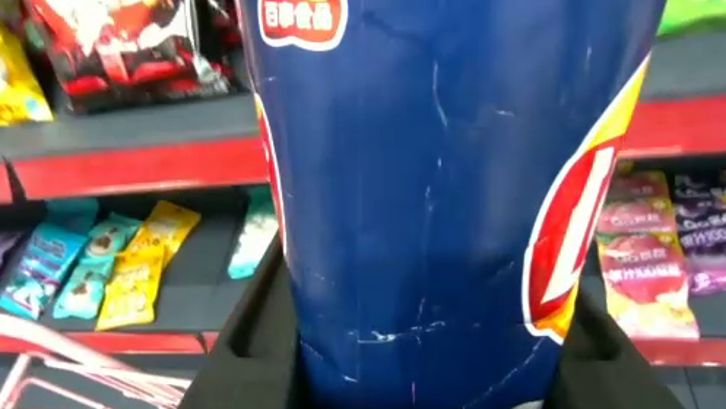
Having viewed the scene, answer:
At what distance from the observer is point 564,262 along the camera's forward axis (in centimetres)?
6.1

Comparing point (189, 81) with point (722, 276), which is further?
point (722, 276)

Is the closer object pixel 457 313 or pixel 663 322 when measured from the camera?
pixel 457 313

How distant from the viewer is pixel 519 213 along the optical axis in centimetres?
5.4

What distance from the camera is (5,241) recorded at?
3.455 feet

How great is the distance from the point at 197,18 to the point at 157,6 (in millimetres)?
36

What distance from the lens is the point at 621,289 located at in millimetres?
654

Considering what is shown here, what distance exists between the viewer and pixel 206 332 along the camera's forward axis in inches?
30.61

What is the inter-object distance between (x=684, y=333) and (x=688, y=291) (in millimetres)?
69

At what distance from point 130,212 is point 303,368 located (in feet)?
3.406

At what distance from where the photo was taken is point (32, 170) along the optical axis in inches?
19.55

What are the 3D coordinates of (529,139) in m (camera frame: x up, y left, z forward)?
(0.007, -0.018, 0.050)

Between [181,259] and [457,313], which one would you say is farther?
[181,259]

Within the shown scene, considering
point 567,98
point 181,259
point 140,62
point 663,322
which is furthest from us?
point 181,259

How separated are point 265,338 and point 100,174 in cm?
47.1

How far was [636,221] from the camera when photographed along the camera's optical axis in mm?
706

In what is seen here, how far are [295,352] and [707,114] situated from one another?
0.370 m

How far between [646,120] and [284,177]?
0.357 m

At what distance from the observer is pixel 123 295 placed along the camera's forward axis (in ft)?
2.778

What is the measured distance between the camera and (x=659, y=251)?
66.9cm

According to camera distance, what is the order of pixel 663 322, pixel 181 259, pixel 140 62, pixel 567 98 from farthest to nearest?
pixel 181 259, pixel 663 322, pixel 140 62, pixel 567 98

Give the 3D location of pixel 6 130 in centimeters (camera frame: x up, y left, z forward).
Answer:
(8.1, 39.5, 53.9)

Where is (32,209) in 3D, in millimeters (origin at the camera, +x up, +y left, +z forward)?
(-13, 755, 1102)
